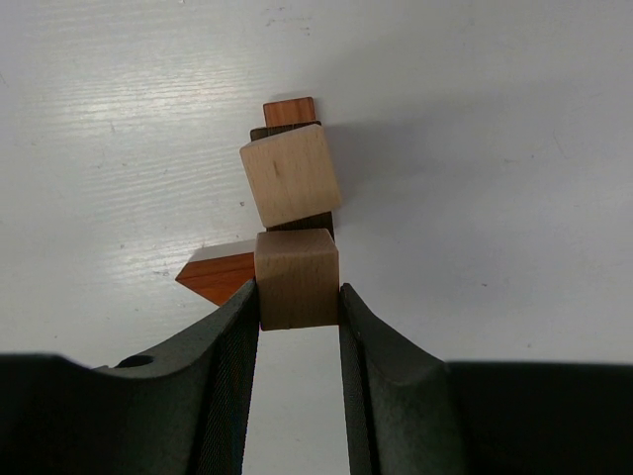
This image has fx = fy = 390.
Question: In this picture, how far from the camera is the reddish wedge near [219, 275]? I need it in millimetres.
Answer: The z-distance from the camera to the reddish wedge near [219, 275] is 242 millimetres.

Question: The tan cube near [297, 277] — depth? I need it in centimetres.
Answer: The depth of the tan cube near [297, 277] is 14 centimetres.

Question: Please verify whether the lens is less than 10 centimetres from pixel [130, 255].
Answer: Nope

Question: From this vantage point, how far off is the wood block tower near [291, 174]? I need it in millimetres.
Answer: Relative to the camera, the wood block tower near [291, 174] sits at a depth of 134 millimetres.

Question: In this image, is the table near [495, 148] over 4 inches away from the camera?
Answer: Yep

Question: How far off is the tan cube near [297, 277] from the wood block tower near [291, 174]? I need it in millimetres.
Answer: The direct distance between the wood block tower near [291, 174] and the tan cube near [297, 277] works out to 36 millimetres.

